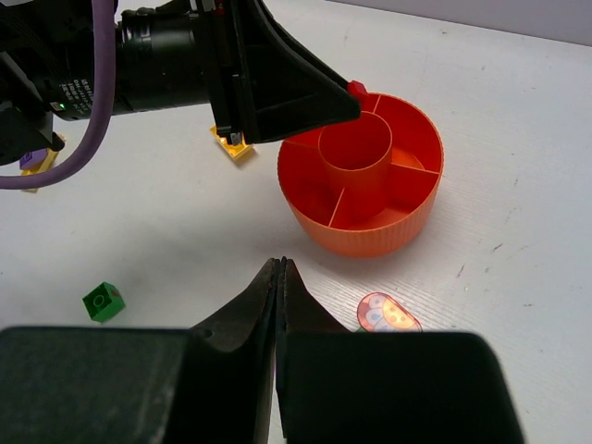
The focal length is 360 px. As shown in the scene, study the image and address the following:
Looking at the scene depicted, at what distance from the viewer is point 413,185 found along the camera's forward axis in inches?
12.86

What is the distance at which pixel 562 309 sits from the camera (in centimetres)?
32.5

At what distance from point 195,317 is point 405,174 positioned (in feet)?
0.874

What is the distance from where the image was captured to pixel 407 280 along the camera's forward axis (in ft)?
1.201

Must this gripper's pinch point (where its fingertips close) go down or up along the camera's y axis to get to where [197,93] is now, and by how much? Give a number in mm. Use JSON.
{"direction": "up", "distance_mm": 102}

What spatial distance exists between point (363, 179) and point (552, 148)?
242 millimetres

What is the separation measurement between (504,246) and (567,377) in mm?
124

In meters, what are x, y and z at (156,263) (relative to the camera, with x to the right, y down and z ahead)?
(-0.169, 0.043, 0.438)

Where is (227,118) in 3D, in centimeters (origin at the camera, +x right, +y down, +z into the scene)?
(-4.4, -6.9, 22.9)

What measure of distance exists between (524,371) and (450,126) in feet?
0.891

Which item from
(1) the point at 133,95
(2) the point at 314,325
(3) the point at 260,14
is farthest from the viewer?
(1) the point at 133,95

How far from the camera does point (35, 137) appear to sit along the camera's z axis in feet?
0.735

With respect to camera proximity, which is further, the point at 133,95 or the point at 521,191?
the point at 521,191

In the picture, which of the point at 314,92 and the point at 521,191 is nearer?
the point at 314,92

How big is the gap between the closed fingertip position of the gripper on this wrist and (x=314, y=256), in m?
0.251

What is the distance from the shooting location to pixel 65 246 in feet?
1.575

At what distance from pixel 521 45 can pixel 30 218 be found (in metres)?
0.702

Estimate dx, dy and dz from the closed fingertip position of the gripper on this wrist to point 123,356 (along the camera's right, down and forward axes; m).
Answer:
(-0.009, -0.005, -0.117)

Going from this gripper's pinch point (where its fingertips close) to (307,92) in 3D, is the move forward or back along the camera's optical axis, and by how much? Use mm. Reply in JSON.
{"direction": "forward", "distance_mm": 84}

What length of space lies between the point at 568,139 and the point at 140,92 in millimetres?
426

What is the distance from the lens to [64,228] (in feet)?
1.620

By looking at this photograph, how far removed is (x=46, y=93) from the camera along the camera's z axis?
21.8 cm

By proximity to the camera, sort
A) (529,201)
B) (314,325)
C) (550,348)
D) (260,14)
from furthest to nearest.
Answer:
(529,201)
(550,348)
(260,14)
(314,325)

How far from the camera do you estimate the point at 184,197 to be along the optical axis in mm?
469

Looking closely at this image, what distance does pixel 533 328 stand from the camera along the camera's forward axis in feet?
1.064

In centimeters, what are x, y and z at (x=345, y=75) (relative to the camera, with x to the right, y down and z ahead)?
(6.7, -20.8, 49.5)

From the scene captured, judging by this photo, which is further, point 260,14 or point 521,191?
point 521,191
